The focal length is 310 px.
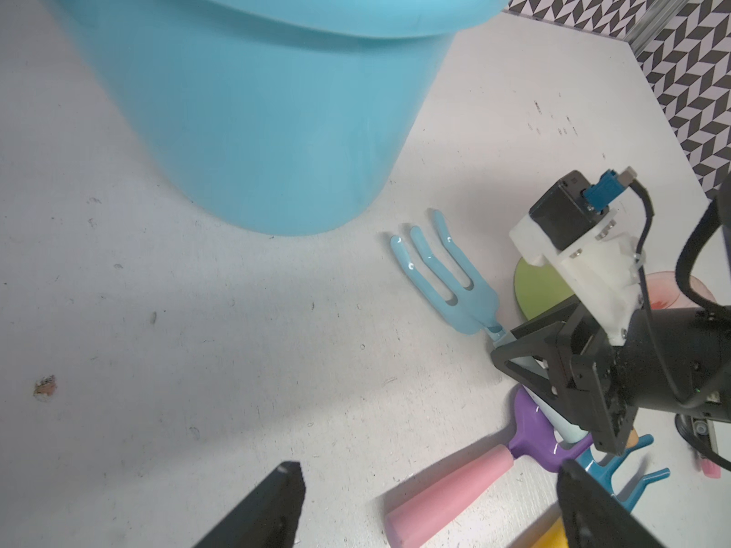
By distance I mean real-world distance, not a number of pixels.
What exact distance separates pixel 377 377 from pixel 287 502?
146 millimetres

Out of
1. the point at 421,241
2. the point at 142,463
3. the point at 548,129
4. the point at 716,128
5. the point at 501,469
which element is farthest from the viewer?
the point at 716,128

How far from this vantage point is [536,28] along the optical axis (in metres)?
0.48

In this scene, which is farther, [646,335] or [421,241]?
[421,241]

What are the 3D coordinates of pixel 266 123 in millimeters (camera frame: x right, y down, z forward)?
(-38, -56, 131)

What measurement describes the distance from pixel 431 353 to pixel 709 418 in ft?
0.54

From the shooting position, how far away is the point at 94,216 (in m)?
0.22

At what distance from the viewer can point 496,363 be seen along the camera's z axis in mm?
237

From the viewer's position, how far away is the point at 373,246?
25.9 cm

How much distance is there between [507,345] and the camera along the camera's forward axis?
22.7 centimetres

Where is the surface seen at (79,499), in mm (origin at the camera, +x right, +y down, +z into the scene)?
(-143, 107, 171)

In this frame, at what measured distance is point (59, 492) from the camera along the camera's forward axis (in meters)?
0.17

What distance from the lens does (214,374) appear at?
201 millimetres

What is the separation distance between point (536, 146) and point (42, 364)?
1.548 feet

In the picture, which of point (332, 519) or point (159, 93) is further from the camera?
point (332, 519)

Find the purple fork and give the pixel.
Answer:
(532, 436)

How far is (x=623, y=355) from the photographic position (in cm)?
15.7

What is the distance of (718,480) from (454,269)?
1.165 ft
